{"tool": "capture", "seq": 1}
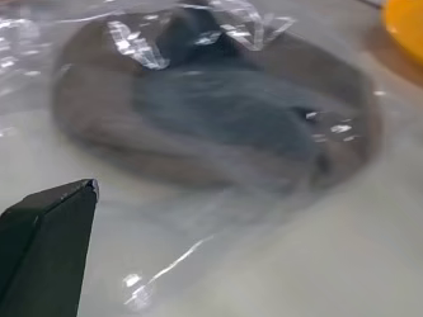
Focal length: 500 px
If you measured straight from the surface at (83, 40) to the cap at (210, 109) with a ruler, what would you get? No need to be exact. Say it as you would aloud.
twelve centimetres
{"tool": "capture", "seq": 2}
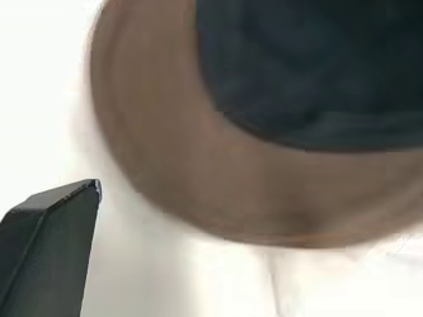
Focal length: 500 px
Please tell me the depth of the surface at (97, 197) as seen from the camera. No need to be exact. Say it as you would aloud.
eleven centimetres
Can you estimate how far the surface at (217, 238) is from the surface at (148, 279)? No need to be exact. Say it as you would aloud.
three centimetres
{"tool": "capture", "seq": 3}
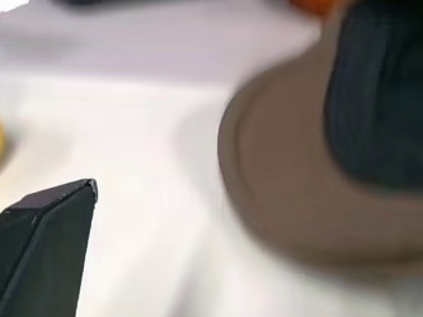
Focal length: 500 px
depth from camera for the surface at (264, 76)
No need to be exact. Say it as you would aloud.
twenty-five centimetres
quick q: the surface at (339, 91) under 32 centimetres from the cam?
yes
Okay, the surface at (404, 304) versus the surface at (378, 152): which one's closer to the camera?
the surface at (404, 304)
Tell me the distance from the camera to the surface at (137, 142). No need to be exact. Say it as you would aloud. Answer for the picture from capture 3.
twenty-seven centimetres
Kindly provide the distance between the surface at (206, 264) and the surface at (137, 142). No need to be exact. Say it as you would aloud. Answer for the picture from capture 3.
ten centimetres
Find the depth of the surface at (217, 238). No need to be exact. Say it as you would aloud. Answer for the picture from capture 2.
twenty centimetres
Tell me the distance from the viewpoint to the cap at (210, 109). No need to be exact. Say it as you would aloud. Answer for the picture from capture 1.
thirty-one centimetres
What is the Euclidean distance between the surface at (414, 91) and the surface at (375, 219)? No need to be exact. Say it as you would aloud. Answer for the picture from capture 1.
twenty centimetres
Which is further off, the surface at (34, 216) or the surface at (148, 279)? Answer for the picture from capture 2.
the surface at (148, 279)
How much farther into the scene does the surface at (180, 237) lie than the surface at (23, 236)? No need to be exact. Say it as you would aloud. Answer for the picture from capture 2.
thirteen centimetres
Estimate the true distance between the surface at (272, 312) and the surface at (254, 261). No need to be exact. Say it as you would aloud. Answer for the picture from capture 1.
three centimetres
